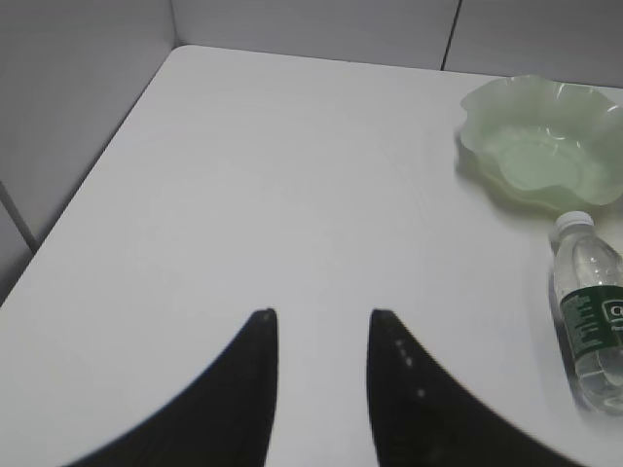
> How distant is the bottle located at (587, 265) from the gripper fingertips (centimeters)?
35.0 centimetres.
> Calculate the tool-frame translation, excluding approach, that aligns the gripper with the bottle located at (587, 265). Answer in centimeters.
21.9 centimetres to the right; 10.2 centimetres down.
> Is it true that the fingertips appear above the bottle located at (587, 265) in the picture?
No.
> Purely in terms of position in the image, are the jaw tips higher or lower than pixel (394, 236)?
Lower.
